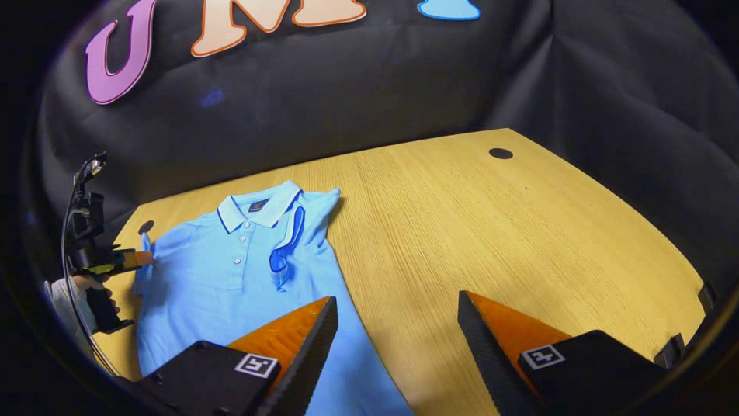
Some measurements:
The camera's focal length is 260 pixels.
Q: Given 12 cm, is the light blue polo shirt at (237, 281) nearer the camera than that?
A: no
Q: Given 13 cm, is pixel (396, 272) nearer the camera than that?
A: no
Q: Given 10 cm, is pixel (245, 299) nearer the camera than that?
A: no
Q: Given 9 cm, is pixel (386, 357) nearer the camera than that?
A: no
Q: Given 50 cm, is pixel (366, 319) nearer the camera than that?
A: yes
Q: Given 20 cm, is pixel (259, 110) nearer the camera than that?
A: no
